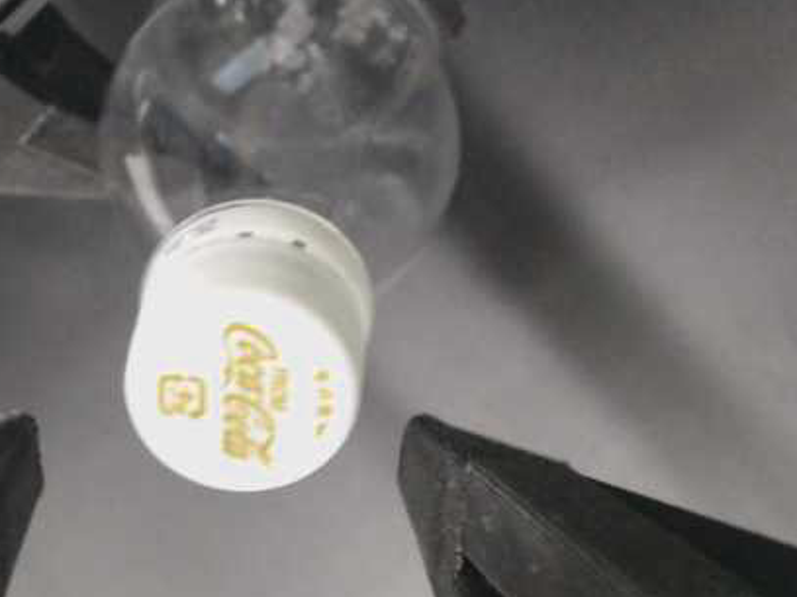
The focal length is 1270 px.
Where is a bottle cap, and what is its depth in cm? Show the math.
Position in the image: (243, 378)
Endpoints: (225, 490), (273, 202)
Apparent size = sqrt((273 - 225)^2 + (490 - 202)^2) = 292 px
Actual size: about 3.9 cm
Depth = focal length * actual size / apparent size = 1270 * 3.9 / 292 = 17.0 cm
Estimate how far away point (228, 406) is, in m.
0.16
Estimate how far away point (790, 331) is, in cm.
36.6
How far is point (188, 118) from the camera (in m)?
0.21
